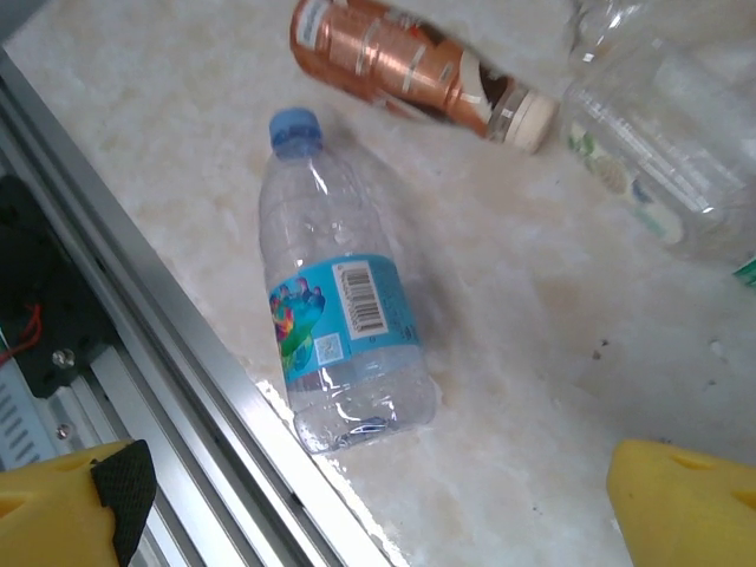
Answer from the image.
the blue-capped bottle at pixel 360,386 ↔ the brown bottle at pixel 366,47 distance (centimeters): 19.0
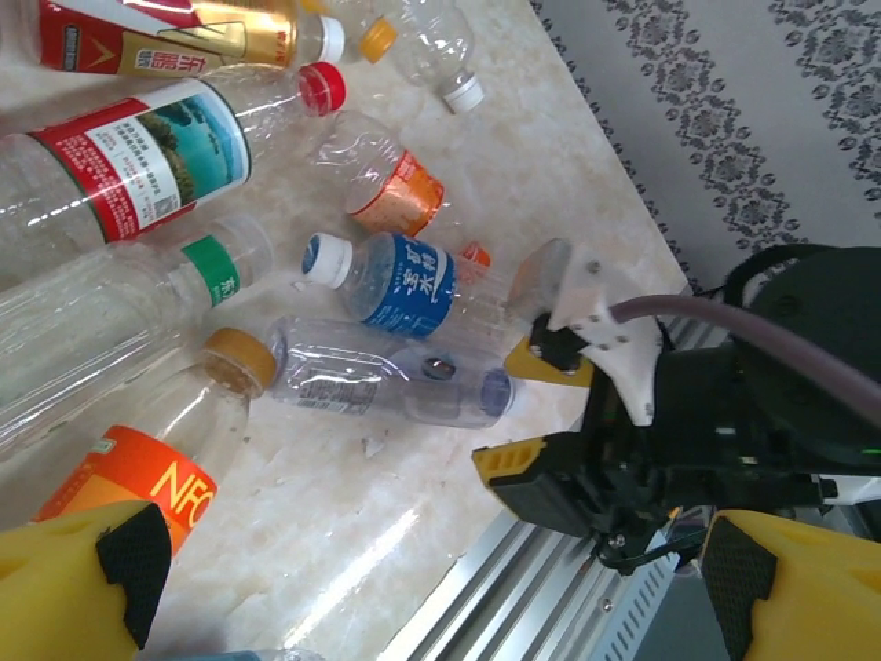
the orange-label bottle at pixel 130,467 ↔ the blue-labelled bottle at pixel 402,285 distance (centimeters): 17.2
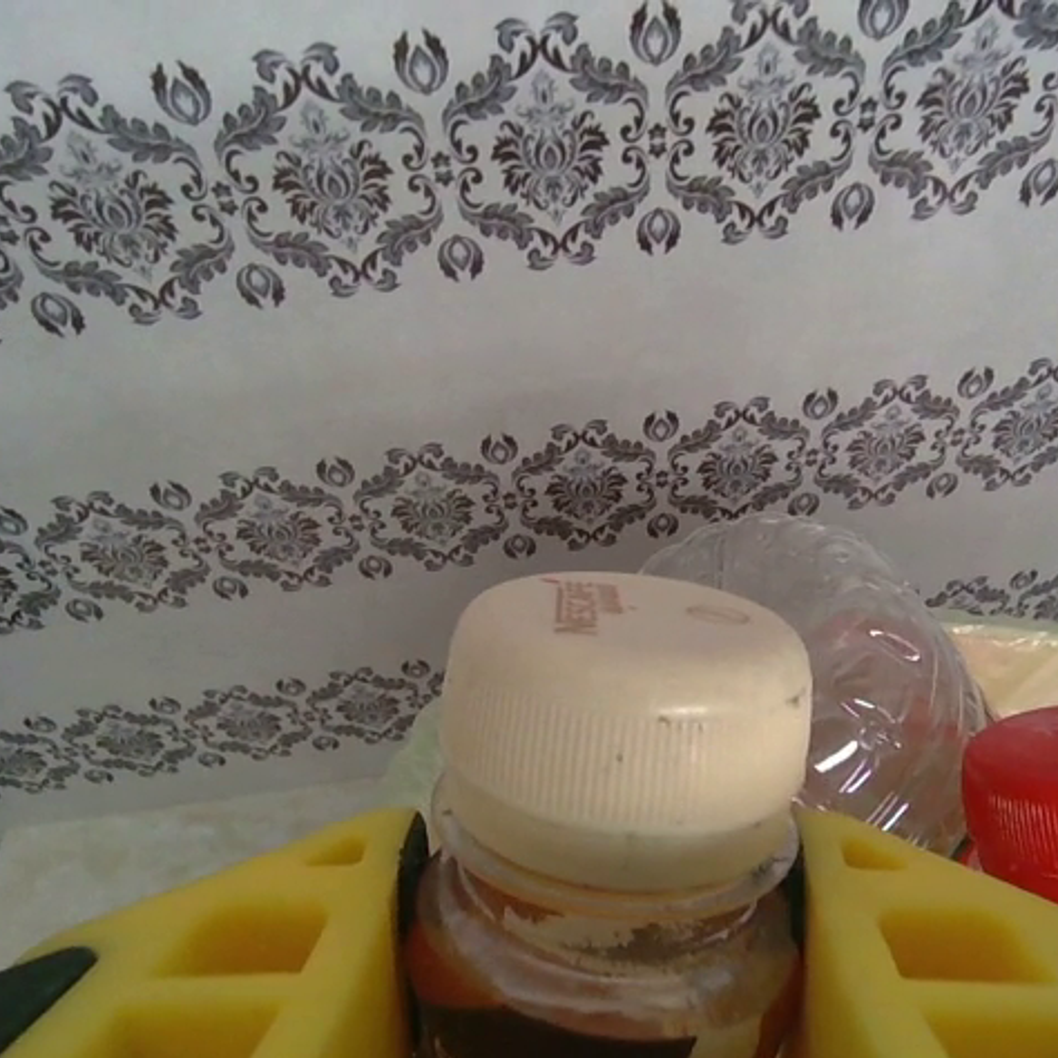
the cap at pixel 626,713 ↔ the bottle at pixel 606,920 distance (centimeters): 1.8
